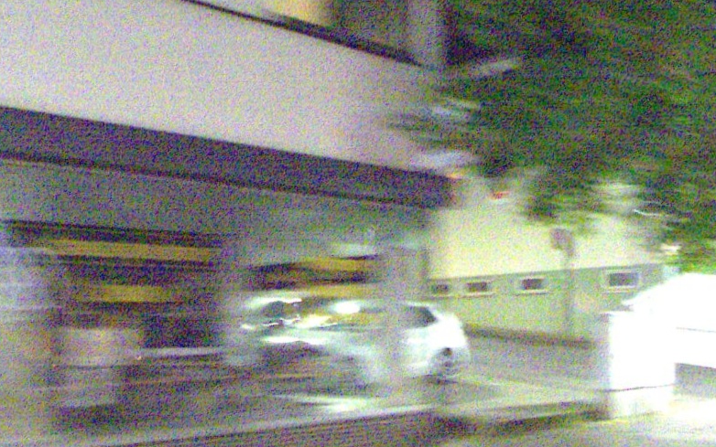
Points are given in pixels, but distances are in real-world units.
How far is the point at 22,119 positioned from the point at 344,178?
11.8ft

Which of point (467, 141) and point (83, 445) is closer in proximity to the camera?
point (83, 445)

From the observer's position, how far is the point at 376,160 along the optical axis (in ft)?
33.2

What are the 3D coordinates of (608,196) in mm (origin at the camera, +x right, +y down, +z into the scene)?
(2853, -285, 11013)

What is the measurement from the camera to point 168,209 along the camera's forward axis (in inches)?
323

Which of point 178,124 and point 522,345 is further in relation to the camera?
point 522,345

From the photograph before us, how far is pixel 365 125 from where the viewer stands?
10.2m

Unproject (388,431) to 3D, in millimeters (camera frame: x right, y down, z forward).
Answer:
(335, 2231, 10022)

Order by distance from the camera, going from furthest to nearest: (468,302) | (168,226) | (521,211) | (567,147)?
(468,302) → (521,211) → (567,147) → (168,226)

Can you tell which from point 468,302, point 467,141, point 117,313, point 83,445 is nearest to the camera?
point 83,445

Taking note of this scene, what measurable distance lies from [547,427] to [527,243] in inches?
707

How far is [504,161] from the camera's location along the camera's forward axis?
11.1 metres

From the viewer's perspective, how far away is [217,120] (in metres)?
8.70

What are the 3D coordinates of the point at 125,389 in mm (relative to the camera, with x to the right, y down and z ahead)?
(-2291, 1569, 8676)

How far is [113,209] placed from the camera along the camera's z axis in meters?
7.77

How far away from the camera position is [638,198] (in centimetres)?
899

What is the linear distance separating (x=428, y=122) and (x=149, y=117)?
275 centimetres

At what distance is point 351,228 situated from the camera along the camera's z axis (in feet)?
32.7

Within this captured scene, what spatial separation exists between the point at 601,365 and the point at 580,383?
330cm

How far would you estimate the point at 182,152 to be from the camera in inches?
317

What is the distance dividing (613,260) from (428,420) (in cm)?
1839

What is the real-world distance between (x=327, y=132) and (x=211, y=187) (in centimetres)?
164

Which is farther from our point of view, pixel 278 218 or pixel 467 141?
pixel 467 141
